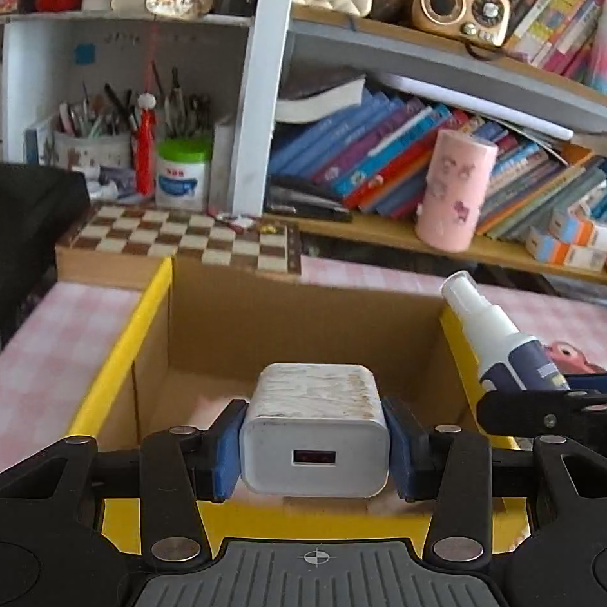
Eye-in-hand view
Question: If the picture were gradually cropped from its right side, which of the pink cup or the white USB charger block near (315, 436) would survive longer?
Answer: the white USB charger block

Question: If a printed copy of the photo were rotated by 180 degrees twice, where would the pink cup be, left or right?
Answer: right

Question: Someone ordered these by distance from the lens, farthest first: the pink cup, then the white USB charger block near (315, 436). Is that wrong or correct?
Answer: correct

Question: Suppose the lens is sharp at the distance of the white USB charger block near (315, 436). Is the pink cup blurry from being in front of the focus or behind the focus?
Answer: behind the focus

